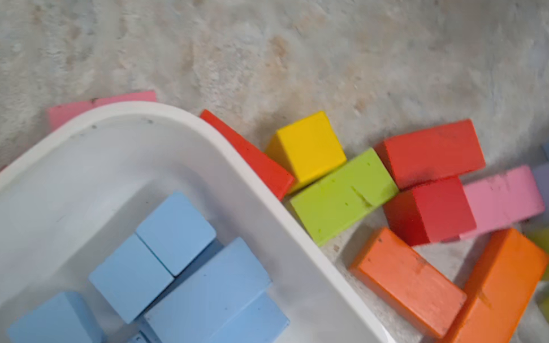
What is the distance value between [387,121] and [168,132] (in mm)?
148

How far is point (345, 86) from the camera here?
257 millimetres

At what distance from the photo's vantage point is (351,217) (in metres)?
0.220

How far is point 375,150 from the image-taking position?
24.5 cm

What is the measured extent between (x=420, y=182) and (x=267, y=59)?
114mm

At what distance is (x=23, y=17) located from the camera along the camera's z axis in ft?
0.708

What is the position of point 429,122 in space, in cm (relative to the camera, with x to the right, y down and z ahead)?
(9.4, -2.6, 26.6)

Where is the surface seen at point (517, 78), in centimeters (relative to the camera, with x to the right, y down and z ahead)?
(15.6, -5.4, 29.2)

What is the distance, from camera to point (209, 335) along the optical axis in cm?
17.0

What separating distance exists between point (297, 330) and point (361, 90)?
0.476ft

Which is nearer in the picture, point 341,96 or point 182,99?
point 182,99

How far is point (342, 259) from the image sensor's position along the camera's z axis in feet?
0.742

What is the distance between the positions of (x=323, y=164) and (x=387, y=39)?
0.356 ft

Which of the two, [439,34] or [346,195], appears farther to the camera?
[439,34]

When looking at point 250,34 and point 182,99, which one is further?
point 250,34

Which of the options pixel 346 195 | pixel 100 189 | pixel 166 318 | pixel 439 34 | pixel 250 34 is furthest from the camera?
pixel 439 34

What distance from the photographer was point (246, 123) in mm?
234

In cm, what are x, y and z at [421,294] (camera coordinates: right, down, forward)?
(7.9, 6.5, 21.8)

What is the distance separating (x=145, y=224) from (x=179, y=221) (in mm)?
17

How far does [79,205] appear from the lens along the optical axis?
188 mm

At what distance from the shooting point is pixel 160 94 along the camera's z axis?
0.225 metres

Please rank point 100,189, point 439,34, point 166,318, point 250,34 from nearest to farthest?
point 166,318
point 100,189
point 250,34
point 439,34

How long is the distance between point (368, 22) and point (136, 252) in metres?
0.204
